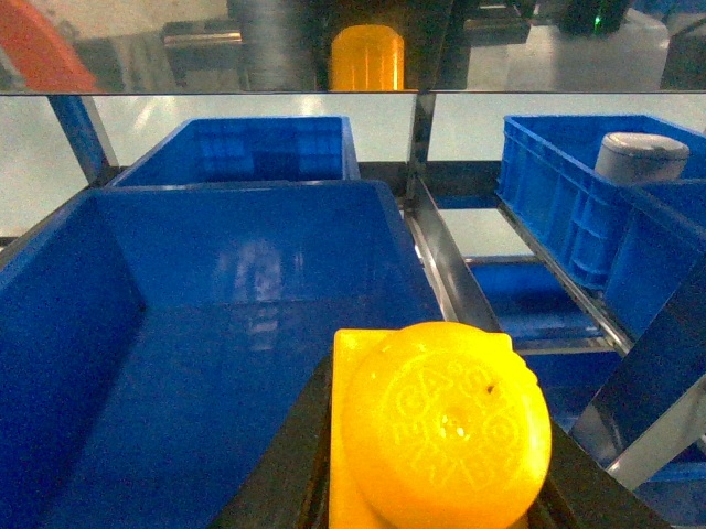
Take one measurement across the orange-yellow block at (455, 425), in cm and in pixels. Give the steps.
Physical size ≈ 3.3 cm
Edge pixels: (332, 425), (551, 425)
Size in the image = 551 - 332 = 219 px
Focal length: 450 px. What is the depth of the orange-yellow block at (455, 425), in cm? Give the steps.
Distance from the camera = focal length × physical size / size in the image = 450 × 3.3 / 219 = 6.8 cm
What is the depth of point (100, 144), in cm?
88.1
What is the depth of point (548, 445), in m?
0.07
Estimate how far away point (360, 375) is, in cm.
7.0
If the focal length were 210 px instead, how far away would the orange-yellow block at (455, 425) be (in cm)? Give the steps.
Distance from the camera = focal length × physical size / size in the image = 210 × 3.3 / 219 = 3.2 cm
